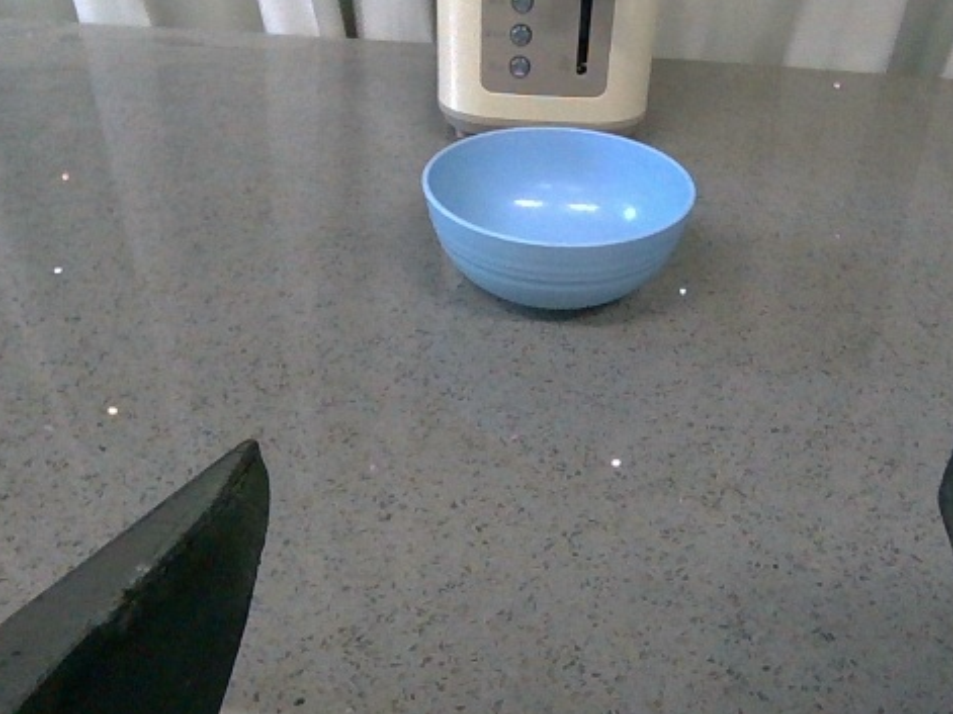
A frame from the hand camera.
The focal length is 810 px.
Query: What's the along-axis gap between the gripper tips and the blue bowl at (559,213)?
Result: About 354 mm.
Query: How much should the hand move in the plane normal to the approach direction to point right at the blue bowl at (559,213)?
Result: Right by 14 mm and down by 121 mm.
